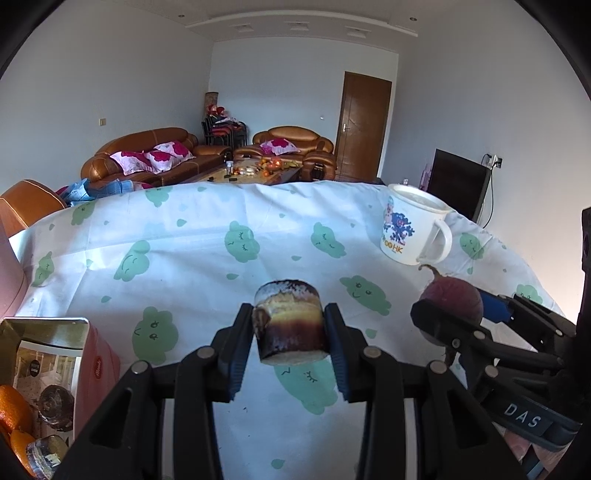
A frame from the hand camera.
the short dark cut chunk at 290,325 distance from lens (meters): 0.10
measured distance the short dark cut chunk at 290,325 to the point at 231,115 (meters): 4.55
camera-to-point at 364,278 distance (meters): 0.26
range to the point at 364,108 (meters): 3.27
the point at 402,230 depth (from camera) (meters): 0.28
closer one (the point at 231,115, the point at 307,159): point at 307,159
viewer distance to the point at 161,192 (meters): 0.28
the point at 398,310 camera depth (meters): 0.22
